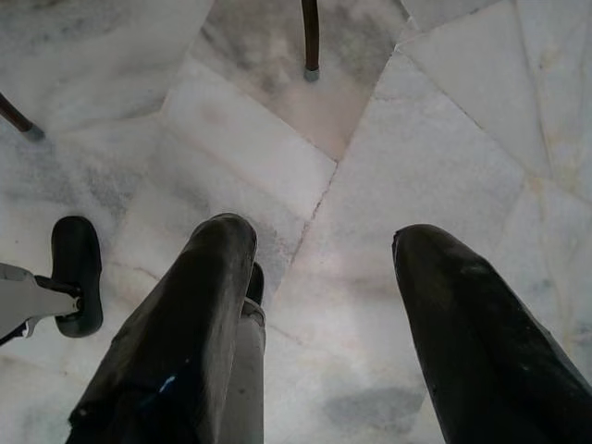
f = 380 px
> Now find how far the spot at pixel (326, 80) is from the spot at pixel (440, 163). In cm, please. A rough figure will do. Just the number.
26
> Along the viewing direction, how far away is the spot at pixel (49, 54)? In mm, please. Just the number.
628
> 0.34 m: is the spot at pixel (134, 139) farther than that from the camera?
yes
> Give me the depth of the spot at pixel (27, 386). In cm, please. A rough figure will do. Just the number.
63
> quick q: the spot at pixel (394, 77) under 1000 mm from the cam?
yes
